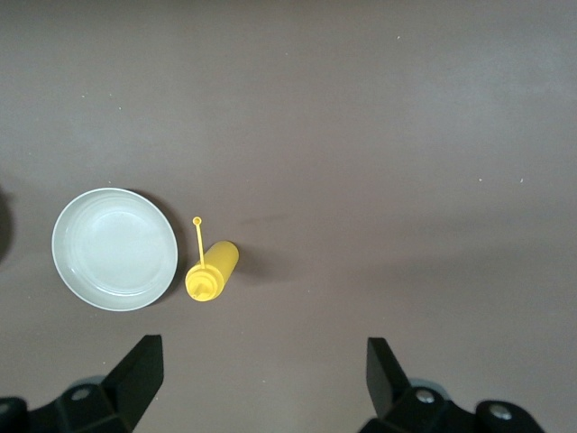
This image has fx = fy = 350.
Prompt: How far should the end effector advance along its axis to be level with the yellow squeeze bottle at column 207, row 277, in inches? Tell me briefly.
Response: Something like 9.9 inches.

Prompt: By how much, and which way, is the yellow squeeze bottle at column 207, row 277 off to the side of the gripper, in inches? Tell me briefly.
Response: Just about 3.4 inches left.

